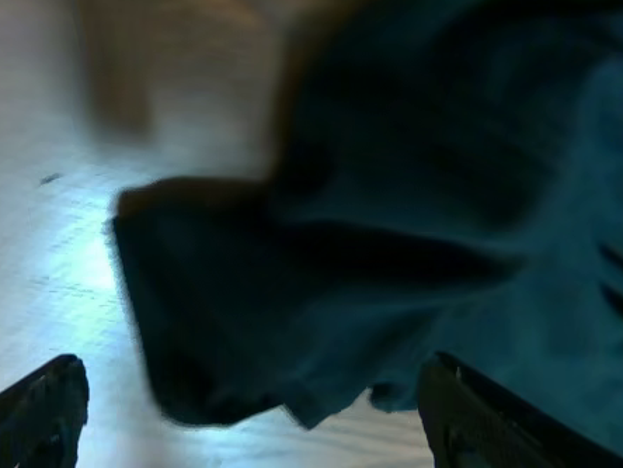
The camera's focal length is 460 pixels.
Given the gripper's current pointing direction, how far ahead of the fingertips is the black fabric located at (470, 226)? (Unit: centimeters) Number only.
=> 4.6
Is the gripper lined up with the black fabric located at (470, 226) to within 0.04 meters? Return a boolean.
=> False
